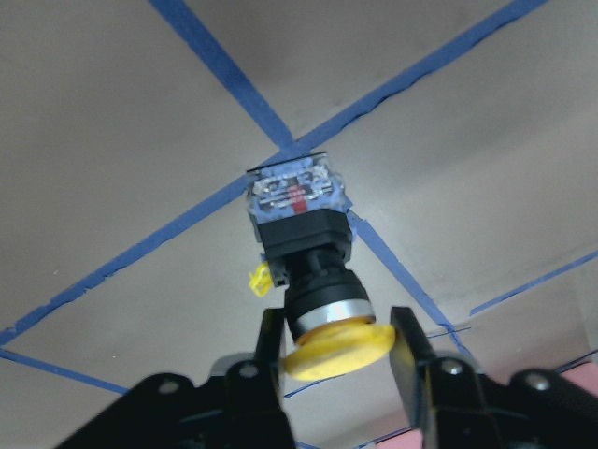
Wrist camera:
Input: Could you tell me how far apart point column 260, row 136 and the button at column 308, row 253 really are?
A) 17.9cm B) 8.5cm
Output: B)
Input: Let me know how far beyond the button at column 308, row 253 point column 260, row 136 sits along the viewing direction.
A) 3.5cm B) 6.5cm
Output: B)
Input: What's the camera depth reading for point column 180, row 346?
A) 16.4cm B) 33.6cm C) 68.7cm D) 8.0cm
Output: B)
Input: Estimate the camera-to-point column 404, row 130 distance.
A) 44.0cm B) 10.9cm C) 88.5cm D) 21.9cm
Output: D)
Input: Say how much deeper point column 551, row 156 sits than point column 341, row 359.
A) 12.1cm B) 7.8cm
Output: A)
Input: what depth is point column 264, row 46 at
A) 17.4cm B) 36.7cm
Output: A)
